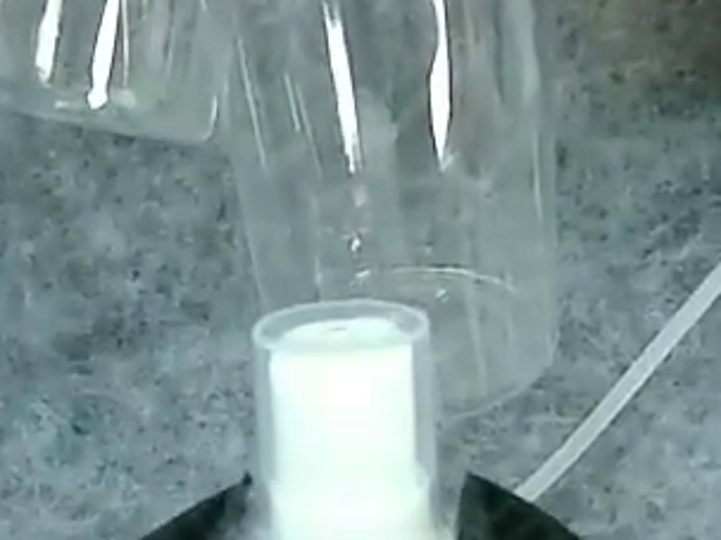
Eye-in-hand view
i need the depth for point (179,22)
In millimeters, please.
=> 171 mm
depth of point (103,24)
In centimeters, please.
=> 17.1 cm
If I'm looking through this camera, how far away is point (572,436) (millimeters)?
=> 175 mm
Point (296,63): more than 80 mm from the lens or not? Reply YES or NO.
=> YES
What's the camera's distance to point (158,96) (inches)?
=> 6.8 in
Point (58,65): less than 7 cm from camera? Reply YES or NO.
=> NO
